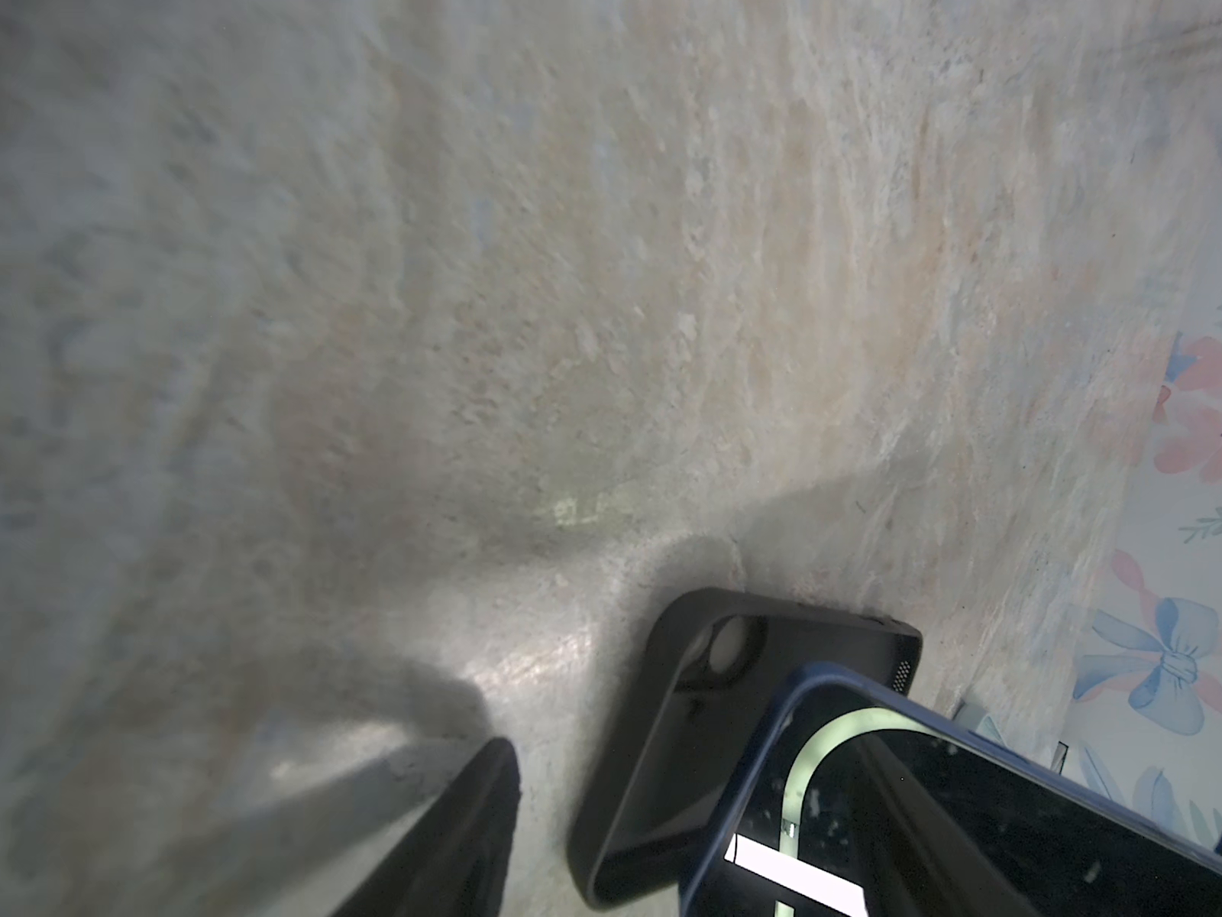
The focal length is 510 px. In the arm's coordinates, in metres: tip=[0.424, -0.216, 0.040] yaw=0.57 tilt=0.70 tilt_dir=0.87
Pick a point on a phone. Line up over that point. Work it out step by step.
Phone: at (876, 813)
Going straight down, the gripper lands at: (601, 687)
Gap right in the image ~ 0.017 m
Gap up in the image ~ 0.004 m
Image right, in the arm's axes = (cos(yaw), sin(yaw)) = (cos(0.57), sin(0.57)) = (0.842, 0.540)
Image up, in the arm's axes = (-sin(yaw), cos(yaw)) = (-0.540, 0.842)
Move = gap right * image right + gap up * image up = 0.017 * (0.842, 0.540) + 0.004 * (-0.540, 0.842) = (0.012, 0.013) m
Target = tip + move = (0.424, -0.216) + (0.012, 0.013) = (0.436, -0.203) m
Length of the move = sqrt(0.012**2 + 0.013**2) = 0.018 m
Already lined up (within 0.02 m)? 0.018 < 0.02, so yes
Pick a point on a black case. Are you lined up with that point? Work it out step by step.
Black case: at (693, 711)
Going straight down, the gripper lands at: (601, 687)
Gap right in the image ~ 0.025 m
Gap up in the image ~ -0.018 m
Image right, in the arm's axes = (cos(yaw), sin(yaw)) = (cos(0.57), sin(0.57)) = (0.842, 0.540)
Image up, in the arm's axes = (-sin(yaw), cos(yaw)) = (-0.540, 0.842)
Move = gap right * image right + gap up * image up = 0.025 * (0.842, 0.540) + (-0.018) * (-0.540, 0.842) = (0.031, -0.002) m
Target = tip + move = (0.424, -0.216) + (0.031, -0.002) = (0.455, -0.218) m
Length of the move = sqrt(0.031**2 + (-0.002)**2) = 0.031 m
Lined up (within 0.02 m)? 0.031 >= 0.02, so no
